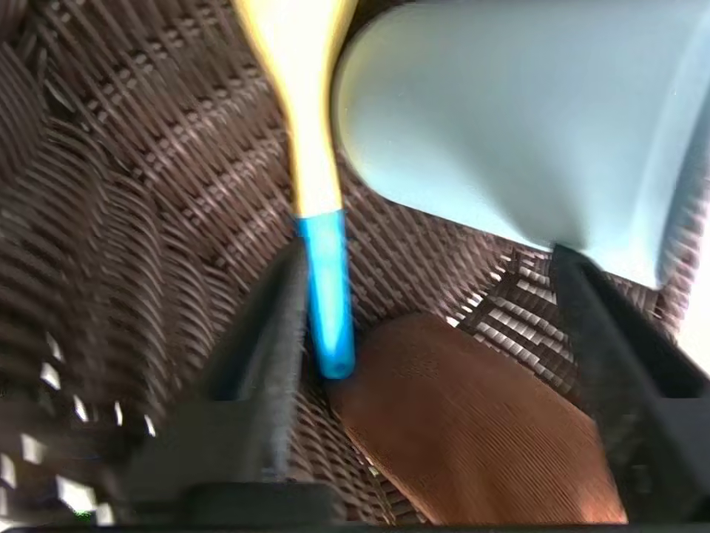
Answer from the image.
Along the camera's viewing axis, pixel (x=12, y=481) is 70 millimetres out.
From pixel (x=262, y=125) to pixel (x=12, y=481) it is 124 millimetres.
Looking at pixel (x=54, y=152) and pixel (x=108, y=397), what sits nearer the lens is pixel (x=108, y=397).
The segment joining pixel (x=526, y=342) and pixel (x=0, y=494) has a length of 243 millimetres.
From the camera's viewpoint, the closer of pixel (x=467, y=93) and pixel (x=526, y=342) is pixel (x=467, y=93).
Pixel (x=262, y=125) appears at a camera distance of 164 millimetres.
From where the picture was taken, pixel (x=0, y=494) is about 69 millimetres away.
